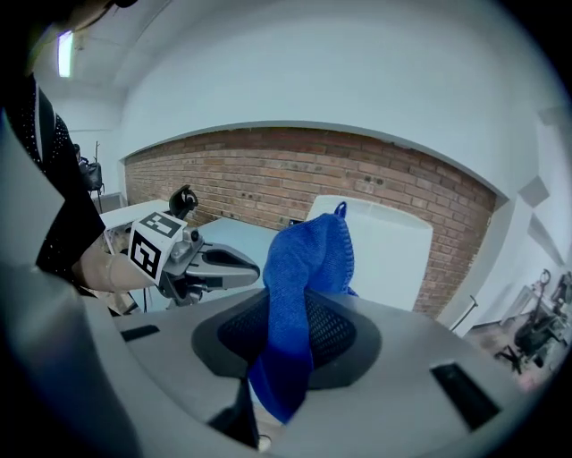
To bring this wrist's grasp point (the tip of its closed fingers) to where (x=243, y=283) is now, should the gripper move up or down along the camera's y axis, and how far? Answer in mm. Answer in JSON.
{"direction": "down", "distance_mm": 33}

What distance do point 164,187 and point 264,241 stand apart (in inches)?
62.59

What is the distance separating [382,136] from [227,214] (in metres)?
1.181

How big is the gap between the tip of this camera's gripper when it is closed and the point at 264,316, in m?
0.026

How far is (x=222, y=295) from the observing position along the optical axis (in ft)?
1.342

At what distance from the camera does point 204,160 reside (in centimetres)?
100.1

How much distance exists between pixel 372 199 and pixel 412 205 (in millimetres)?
268

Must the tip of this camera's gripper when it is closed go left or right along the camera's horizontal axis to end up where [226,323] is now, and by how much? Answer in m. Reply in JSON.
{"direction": "left", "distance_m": 0.024}

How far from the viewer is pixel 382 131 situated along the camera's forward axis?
1.604 ft

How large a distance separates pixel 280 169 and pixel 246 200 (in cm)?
34.8

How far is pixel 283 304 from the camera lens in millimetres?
97

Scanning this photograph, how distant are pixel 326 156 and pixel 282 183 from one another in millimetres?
318

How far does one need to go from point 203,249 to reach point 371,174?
0.849m

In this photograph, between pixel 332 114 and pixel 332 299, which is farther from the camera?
pixel 332 114

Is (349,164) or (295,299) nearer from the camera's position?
(295,299)

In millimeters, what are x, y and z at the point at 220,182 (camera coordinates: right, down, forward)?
(-546, -338, 1007)

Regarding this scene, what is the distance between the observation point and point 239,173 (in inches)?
36.74

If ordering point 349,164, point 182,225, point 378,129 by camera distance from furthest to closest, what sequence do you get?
point 349,164 > point 378,129 > point 182,225

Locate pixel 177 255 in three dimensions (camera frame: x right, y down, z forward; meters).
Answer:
(-0.147, 0.043, 0.149)

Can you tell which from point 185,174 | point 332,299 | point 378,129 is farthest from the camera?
point 185,174

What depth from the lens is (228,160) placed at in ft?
3.054

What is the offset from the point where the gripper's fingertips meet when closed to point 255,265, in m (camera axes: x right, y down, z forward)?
(-0.044, 0.013, 0.098)

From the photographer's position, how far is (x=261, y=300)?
3.48 inches

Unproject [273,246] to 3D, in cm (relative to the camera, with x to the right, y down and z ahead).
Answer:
(-1.2, 2.0, 11.9)

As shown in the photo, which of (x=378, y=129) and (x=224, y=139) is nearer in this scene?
(x=378, y=129)

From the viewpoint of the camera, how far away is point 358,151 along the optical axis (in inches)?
26.12

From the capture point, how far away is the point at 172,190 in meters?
1.248
